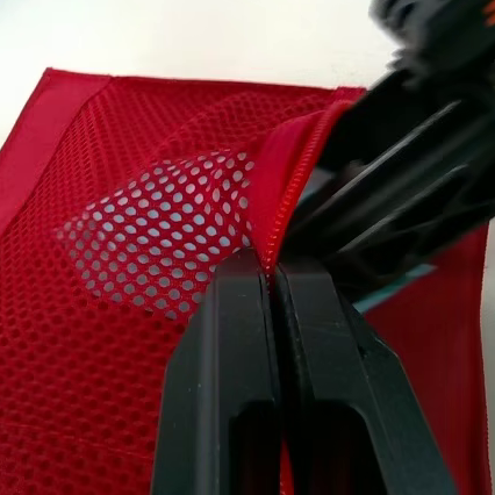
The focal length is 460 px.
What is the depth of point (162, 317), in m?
0.12
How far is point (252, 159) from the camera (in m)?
0.13
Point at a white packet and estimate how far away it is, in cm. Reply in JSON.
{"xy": [162, 239], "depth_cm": 12.8}
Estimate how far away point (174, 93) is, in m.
0.21
